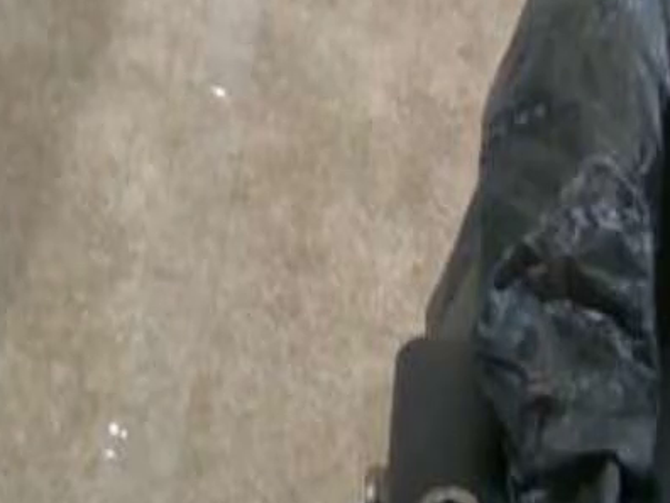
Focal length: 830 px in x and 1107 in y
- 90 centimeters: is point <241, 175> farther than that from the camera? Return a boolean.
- false
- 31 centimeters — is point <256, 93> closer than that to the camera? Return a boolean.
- false
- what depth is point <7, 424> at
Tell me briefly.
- About 56.8 centimeters from the camera.
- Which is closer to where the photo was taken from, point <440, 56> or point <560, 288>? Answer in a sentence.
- It looks like point <560, 288> is nearer.
